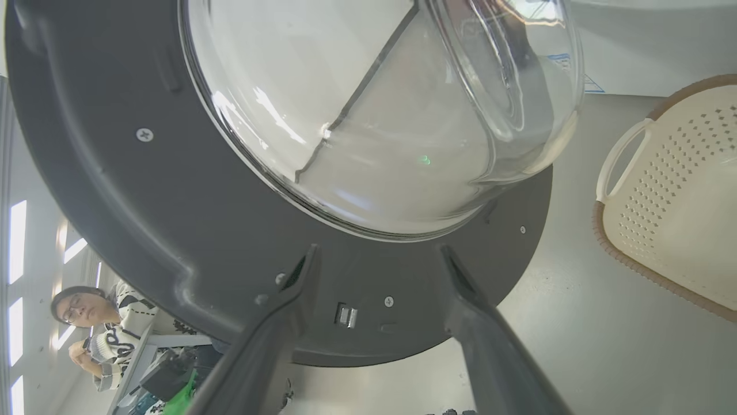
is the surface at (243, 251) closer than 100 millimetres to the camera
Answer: no
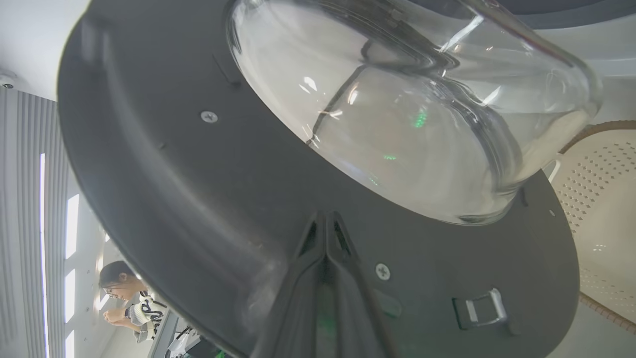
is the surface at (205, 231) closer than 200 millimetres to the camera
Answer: yes
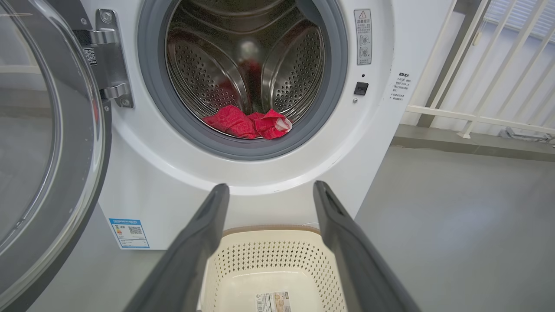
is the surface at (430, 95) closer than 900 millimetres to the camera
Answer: no
